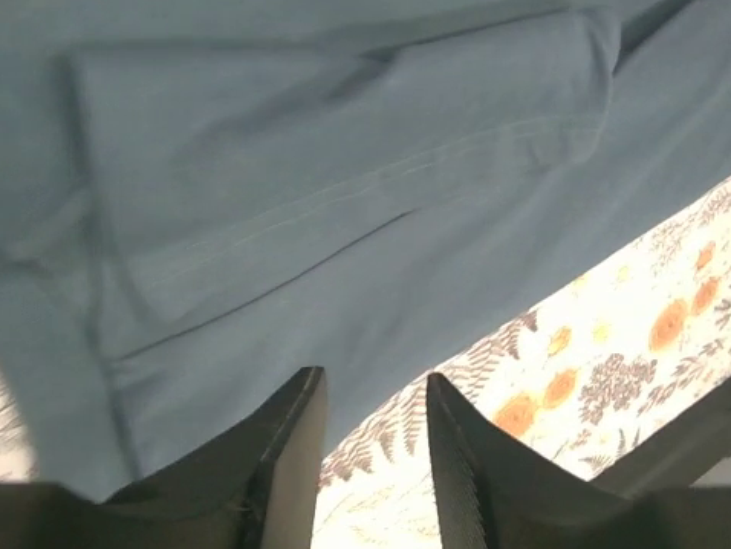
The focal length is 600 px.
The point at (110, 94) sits 0.181 m from the camera.
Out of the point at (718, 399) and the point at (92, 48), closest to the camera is the point at (92, 48).
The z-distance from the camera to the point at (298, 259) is 0.235 m.
